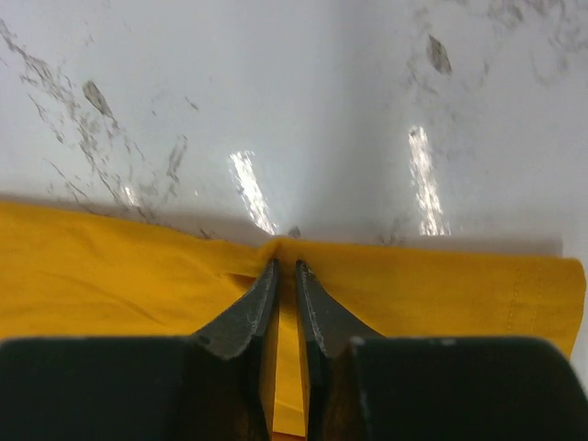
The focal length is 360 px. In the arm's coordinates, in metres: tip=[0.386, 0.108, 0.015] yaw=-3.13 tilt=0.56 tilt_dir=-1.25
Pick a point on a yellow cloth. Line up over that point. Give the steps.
Yellow cloth: pixel (80, 273)
Going straight down, the gripper lands at: (287, 271)
Error right in the picture: about -0.101 m
Error up in the picture: about -0.011 m
Picture right, in the arm's axes = (cos(yaw), sin(yaw)) = (cos(-3.13), sin(-3.13)) = (-1.000, -0.012)
Picture up, in the arm's axes = (-sin(yaw), cos(yaw)) = (0.012, -1.000)
Move = error right * picture right + error up * picture up = -0.101 * (-1.000, -0.012) + (-0.011) * (0.012, -1.000) = (0.101, 0.012) m
Target = tip + move = (0.386, 0.108) + (0.101, 0.012) = (0.487, 0.120) m
Length of the move = sqrt(0.101^2 + 0.012^2) = 0.102 m
Lined up to begin with (within 0.02 m)? 0.102 >= 0.02, so no
